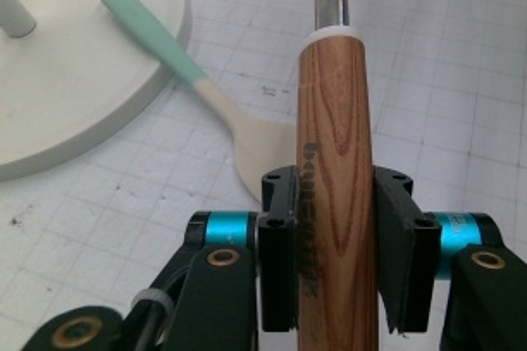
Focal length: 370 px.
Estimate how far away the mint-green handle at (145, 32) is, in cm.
21.1
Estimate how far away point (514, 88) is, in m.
0.204
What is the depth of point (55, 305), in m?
0.164
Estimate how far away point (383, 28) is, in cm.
23.0
